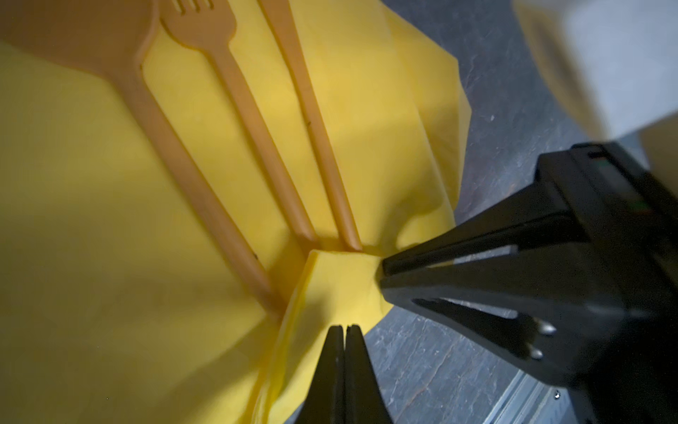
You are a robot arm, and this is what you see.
Which one is less deep in the scene, the knife at (311, 121) or the spoon at (165, 147)?
Answer: The spoon.
How far is the spoon at (165, 147) located from the knife at (311, 121) in mm?
Answer: 55 mm.
What is the direct line distance between the fork at (249, 121) and the spot at (127, 301) in mm?
Answer: 72 mm.
Camera-to-spot at (462, 296) range in mm?
Answer: 92 mm.
